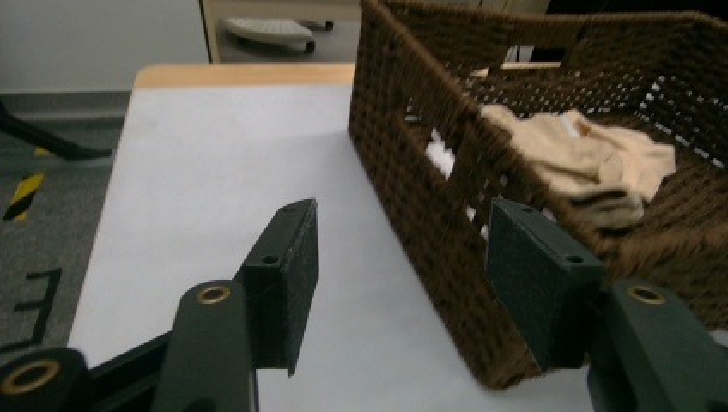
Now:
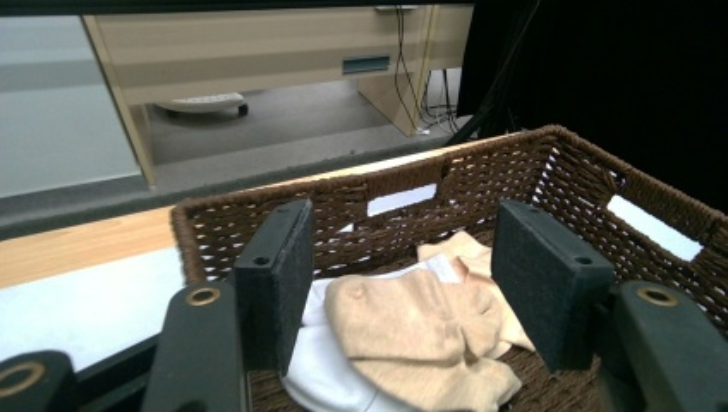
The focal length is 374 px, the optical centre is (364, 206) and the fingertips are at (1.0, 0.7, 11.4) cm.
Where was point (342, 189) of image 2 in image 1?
[492, 25]
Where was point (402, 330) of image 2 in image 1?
[542, 145]
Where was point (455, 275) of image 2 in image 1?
[576, 133]
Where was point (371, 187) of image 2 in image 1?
[517, 30]
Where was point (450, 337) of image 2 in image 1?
[586, 157]
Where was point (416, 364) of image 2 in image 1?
[557, 171]
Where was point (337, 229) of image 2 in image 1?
[475, 69]
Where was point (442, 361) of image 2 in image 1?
[579, 171]
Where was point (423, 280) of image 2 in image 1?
[554, 120]
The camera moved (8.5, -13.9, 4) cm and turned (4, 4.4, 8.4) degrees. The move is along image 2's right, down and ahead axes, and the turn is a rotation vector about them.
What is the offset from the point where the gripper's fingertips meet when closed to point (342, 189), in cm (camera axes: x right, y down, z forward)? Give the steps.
Match in image 1: (492, 25)
Lens distortion: small
With the camera's turn undone = (492, 25) rotated by (-4, -4.4, -8.4) degrees = (433, 46)
Parallax in y = 46 - 189 = -143 px
Pixels from centre = 46 - 206 = -160 px
Depth = (focal length · move down - pixels from centre · move ahead) / parallax = (374 · (-13.9) - (-160) · 4) / (-143) = (-5198.6 - (-640)) / (-143) = -4558.6 / (-143) = 31.9 cm
Right of the camera = (x - centre x) · depth / focal length = (342 - 364) · 31.9 / 374 = -1.9 cm
Down from the camera = (y - centre y) · depth / focal length = (189 - 206) · 31.9 / 374 = -1.4 cm
From the fingertips = (right, down, depth) - fingertips = (-1.9, -1.4, 31.9) - (1.0, 0.7, 11.4) = (-2.9, -2.1, 20.5) cm
Between the fingers? no
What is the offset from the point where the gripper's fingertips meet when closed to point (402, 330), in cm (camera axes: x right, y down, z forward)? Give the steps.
Match in image 1: (542, 145)
Lens distortion: small
With the camera's turn undone = (542, 145) rotated by (-4, -4.4, -8.4) degrees = (498, 151)
Parallax in y = 151 - 330 = -179 px
Pixels from centre = 151 - 206 = -55 px
Depth = (focal length · move down - pixels from centre · move ahead) / parallax = (374 · (-13.9) - (-55) · 4) / (-179) = (-5198.6 - (-220)) / (-179) = -4978.6 / (-179) = 27.8 cm
Right of the camera = (x - centre x) · depth / focal length = (402 - 364) · 27.8 / 374 = 2.8 cm
Down from the camera = (y - centre y) · depth / focal length = (330 - 206) · 27.8 / 374 = 9.2 cm
From the fingertips = (right, down, depth) - fingertips = (2.8, 9.2, 27.8) - (1.0, 0.7, 11.4) = (1.8, 8.5, 16.4) cm
Between the fingers? no
